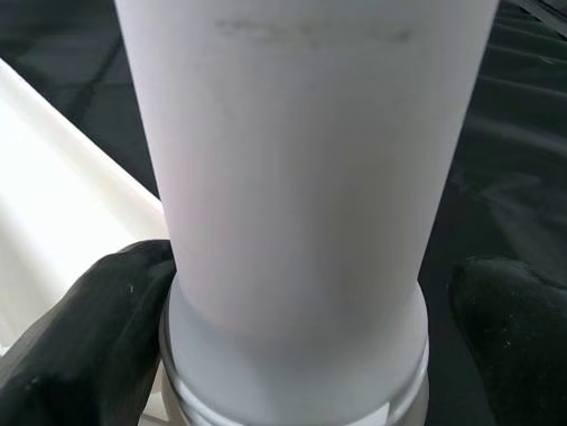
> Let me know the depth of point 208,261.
5.8 centimeters
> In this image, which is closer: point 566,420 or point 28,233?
point 566,420
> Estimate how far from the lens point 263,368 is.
6.3 centimeters
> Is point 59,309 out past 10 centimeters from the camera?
no
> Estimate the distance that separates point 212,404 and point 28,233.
19.5 centimeters
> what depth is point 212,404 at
6.7 centimeters
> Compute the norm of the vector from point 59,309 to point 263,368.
3.1 centimeters
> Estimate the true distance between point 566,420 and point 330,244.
4.2 centimeters
